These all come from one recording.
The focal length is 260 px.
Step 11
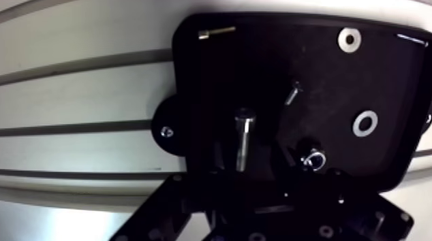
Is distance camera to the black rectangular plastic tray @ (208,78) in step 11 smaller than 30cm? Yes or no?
yes
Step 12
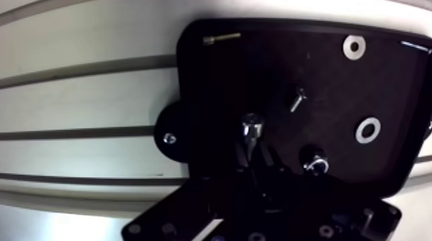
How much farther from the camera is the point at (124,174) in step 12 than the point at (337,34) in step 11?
5.4cm
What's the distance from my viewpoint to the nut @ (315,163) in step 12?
approximately 18.5cm
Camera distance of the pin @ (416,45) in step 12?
approximately 14.4cm
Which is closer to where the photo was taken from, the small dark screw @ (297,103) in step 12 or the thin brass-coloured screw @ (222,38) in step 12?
the thin brass-coloured screw
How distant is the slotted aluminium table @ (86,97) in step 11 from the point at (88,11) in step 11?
approximately 6.2cm
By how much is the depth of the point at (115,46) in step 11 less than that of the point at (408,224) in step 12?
9.8cm
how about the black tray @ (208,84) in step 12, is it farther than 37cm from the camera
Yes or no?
no
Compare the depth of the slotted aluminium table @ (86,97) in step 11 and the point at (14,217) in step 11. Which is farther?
the point at (14,217) in step 11
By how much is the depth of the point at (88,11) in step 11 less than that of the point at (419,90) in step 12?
2.6cm
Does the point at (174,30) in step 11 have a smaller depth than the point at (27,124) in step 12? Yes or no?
yes
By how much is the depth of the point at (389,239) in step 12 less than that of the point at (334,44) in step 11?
5.9cm
